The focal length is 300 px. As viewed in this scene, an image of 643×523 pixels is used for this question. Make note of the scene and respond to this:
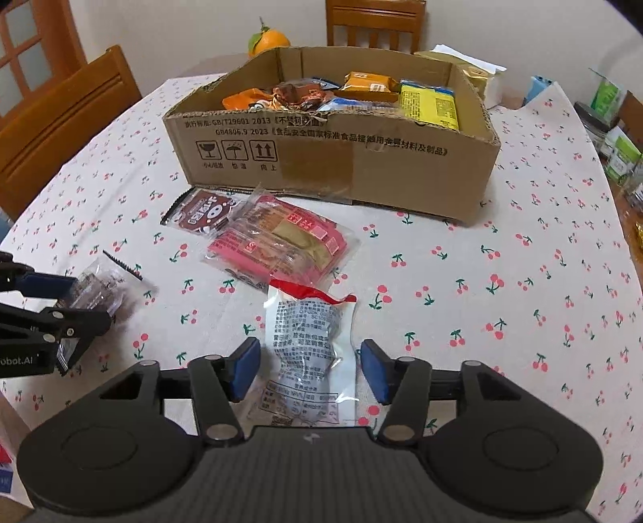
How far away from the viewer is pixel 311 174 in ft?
0.702

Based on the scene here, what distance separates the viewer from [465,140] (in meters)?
0.155

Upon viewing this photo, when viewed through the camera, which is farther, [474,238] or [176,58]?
[176,58]

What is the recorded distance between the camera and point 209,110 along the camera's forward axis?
0.801 feet

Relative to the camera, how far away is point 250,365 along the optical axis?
11.6 centimetres

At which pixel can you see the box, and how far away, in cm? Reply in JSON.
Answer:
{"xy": [329, 161], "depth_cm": 20.0}

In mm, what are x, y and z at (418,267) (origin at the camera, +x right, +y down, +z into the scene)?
(72, -6, 197)

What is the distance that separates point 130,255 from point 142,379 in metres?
0.181

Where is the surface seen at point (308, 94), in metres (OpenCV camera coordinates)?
(-0.005, -0.203, 0.292)

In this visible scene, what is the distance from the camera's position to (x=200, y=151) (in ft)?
0.706

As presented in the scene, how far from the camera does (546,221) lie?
218 mm

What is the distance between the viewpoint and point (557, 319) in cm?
16.5

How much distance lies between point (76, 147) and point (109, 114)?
0.327ft

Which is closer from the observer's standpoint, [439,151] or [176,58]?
[439,151]

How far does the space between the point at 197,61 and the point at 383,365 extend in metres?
1.652

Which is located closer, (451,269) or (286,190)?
(451,269)

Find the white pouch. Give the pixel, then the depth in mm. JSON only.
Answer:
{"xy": [310, 354], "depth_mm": 150}

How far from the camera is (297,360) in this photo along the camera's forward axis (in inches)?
5.90

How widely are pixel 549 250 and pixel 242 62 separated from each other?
630mm
